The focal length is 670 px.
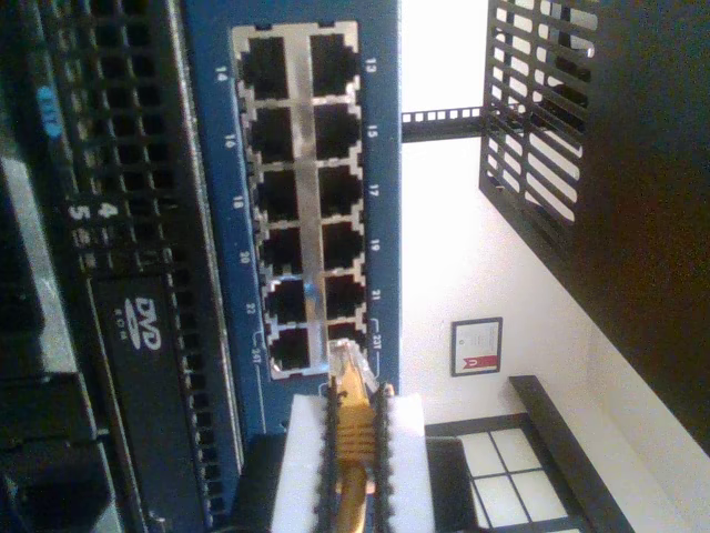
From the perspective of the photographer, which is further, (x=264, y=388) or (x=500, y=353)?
(x=500, y=353)

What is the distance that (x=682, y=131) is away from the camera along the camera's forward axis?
29.8 cm

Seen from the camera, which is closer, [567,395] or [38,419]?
[38,419]

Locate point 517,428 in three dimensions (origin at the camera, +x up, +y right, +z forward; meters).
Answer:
(-1.099, 1.032, 4.536)

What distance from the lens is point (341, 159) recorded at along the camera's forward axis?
14.9 cm

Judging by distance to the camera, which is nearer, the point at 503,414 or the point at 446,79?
the point at 446,79

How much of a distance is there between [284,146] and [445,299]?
419.7 cm

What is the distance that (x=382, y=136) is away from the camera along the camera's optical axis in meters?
0.148

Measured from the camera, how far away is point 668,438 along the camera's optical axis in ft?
12.489

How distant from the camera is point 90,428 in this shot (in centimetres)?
15.5

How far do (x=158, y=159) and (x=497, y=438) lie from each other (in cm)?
453.0

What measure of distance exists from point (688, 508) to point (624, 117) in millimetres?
3920

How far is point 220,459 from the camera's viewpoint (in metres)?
0.168

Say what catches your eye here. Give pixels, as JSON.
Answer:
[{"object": "cable", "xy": [353, 416]}]

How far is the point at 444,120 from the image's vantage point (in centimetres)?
90.8

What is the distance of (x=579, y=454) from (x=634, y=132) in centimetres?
420.5

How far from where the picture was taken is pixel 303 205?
153 millimetres

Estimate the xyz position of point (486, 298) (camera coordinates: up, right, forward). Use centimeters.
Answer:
(-22.3, 79.4, 435.1)
